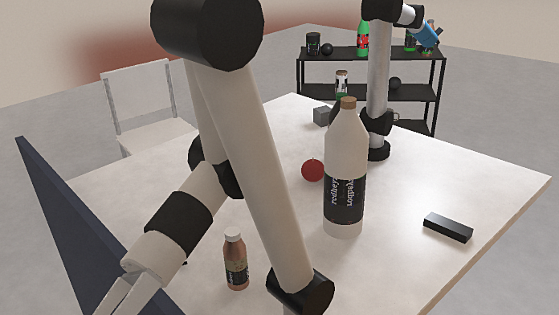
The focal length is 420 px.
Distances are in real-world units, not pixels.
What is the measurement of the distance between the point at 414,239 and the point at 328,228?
18.4 centimetres

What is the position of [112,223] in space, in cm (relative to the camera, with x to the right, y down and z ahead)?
(-41.0, 16.2, 100.6)

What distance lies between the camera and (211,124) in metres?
0.418

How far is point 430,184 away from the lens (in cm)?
111.3

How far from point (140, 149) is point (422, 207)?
5.780 feet

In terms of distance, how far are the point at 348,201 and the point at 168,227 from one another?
524mm

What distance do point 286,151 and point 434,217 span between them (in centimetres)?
48.8

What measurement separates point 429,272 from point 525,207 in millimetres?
363

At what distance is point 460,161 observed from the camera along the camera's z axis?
47.61 inches

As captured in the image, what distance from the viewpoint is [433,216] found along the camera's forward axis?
3.165ft

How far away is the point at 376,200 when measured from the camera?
3.473 ft

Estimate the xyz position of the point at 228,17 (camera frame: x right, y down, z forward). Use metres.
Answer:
(-0.039, -0.108, 0.323)

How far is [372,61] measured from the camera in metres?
1.093

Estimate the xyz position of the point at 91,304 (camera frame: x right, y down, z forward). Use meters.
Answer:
(-0.520, 0.407, 1.130)

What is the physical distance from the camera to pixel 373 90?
44.52 inches

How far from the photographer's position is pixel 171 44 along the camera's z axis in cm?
34.6

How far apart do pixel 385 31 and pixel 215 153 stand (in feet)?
2.418

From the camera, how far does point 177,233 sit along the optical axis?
16.85 inches
